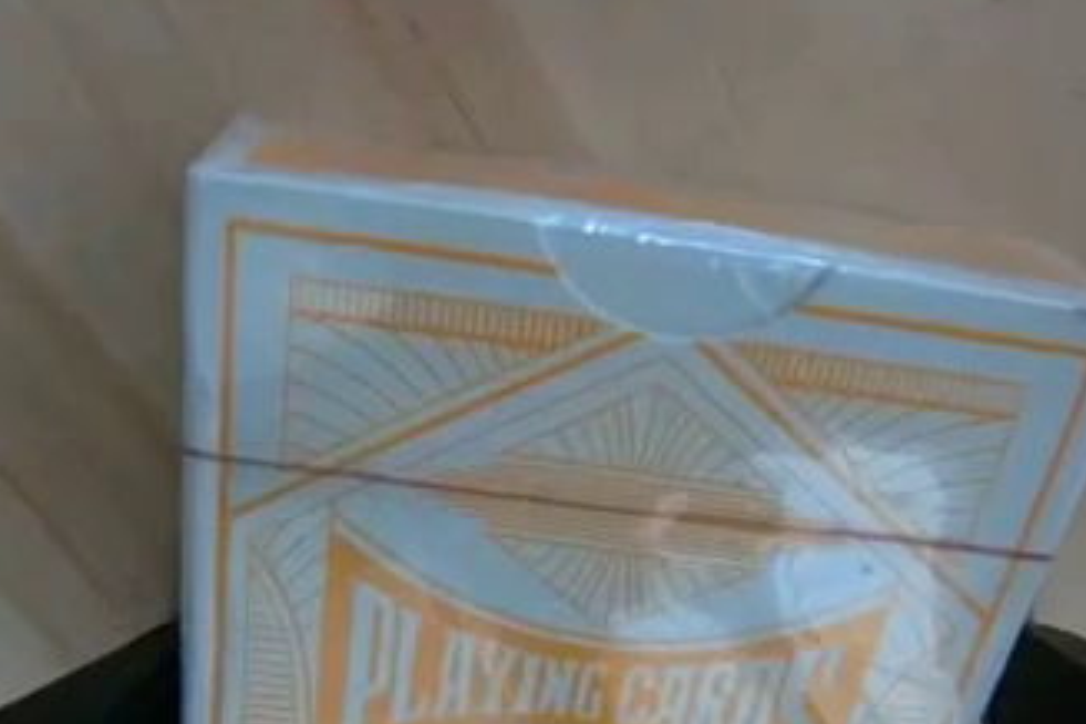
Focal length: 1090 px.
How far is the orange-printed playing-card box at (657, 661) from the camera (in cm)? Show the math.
Actual size ≈ 6.0 cm
Endpoints: (188, 593), (980, 708)
Size in pixels = √((980 - 188)² + (708 - 593)²) = 800 px
Distance = focal length × actual size / size in pixels = 1090 × 6.0 / 800 = 8.2 cm
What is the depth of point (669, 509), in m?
0.074
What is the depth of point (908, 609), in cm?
7.9
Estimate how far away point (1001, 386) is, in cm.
7.0
